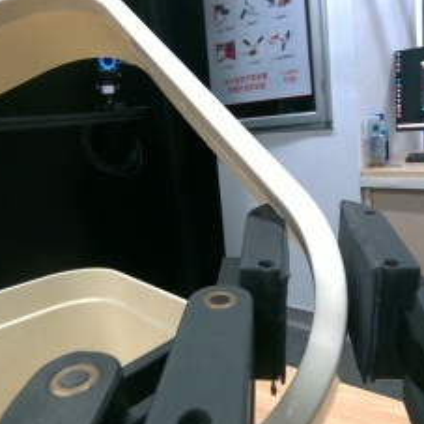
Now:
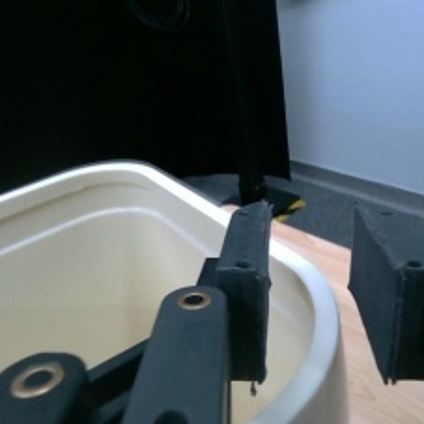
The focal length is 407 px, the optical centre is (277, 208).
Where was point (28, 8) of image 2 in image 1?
out of view
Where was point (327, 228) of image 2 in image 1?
hidden
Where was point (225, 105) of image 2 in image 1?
[170, 242]
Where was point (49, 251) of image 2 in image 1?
[30, 331]
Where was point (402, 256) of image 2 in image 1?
on the gripper
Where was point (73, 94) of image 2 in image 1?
[22, 230]
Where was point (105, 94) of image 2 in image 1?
[53, 231]
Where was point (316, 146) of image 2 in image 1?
hidden
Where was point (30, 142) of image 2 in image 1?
out of view
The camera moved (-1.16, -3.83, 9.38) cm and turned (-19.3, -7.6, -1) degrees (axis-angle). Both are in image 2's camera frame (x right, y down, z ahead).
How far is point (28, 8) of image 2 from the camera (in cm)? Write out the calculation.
Match in image 1: out of view, so can't triangulate
Estimated depth ≈ 112.7 cm
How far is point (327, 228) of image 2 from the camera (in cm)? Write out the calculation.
Match in image 1: hidden, so can't triangulate
Estimated depth ≈ 165.0 cm
